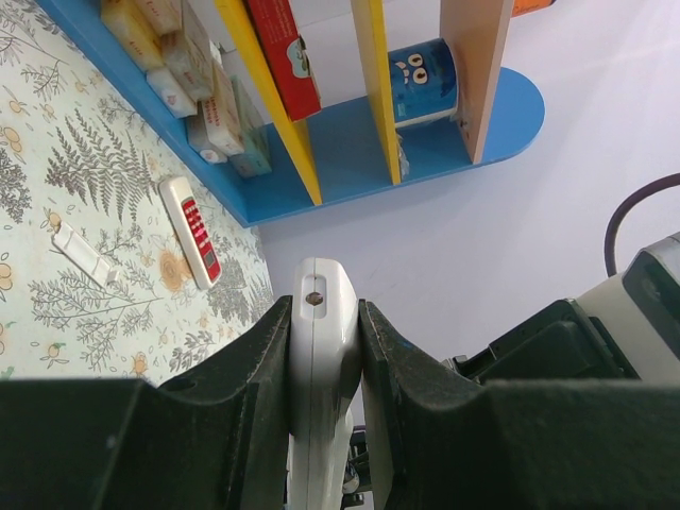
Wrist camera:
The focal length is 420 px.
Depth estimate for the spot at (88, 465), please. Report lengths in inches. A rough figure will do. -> 1
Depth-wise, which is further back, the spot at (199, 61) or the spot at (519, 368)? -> spot at (199, 61)
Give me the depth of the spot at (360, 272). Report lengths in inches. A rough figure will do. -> 33
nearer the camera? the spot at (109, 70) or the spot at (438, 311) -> spot at (109, 70)
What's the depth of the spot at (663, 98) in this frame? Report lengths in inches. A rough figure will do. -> 31
